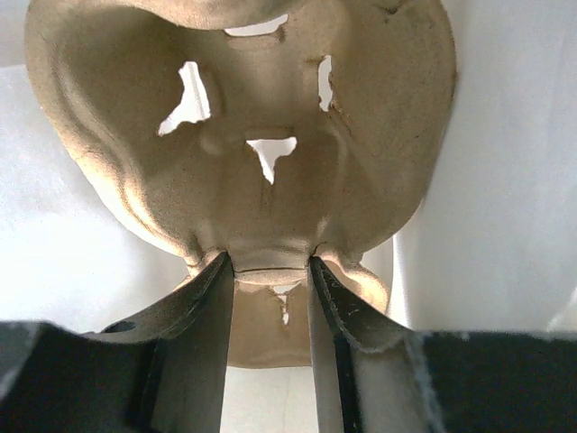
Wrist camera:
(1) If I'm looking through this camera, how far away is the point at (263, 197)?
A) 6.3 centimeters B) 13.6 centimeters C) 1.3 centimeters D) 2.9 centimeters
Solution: B
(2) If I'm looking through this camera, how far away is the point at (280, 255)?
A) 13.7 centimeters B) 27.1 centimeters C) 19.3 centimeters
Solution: A
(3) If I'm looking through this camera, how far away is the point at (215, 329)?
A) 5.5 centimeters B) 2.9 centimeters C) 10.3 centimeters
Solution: C
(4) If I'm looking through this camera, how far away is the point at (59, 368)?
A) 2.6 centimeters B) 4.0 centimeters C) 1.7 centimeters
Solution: B
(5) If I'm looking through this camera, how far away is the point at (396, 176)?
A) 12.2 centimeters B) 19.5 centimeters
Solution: A
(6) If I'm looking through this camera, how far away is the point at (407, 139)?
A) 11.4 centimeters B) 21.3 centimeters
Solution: A
